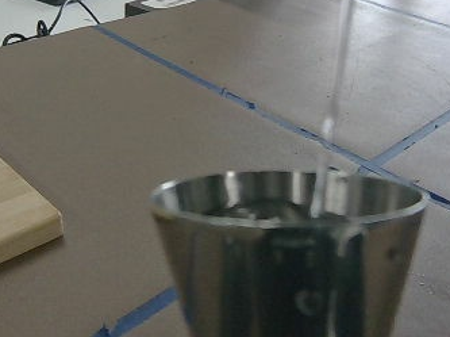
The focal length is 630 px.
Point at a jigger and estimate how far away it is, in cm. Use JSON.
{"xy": [291, 294], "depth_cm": 9.1}
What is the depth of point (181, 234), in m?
0.096
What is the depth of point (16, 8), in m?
1.097
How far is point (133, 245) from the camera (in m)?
0.410
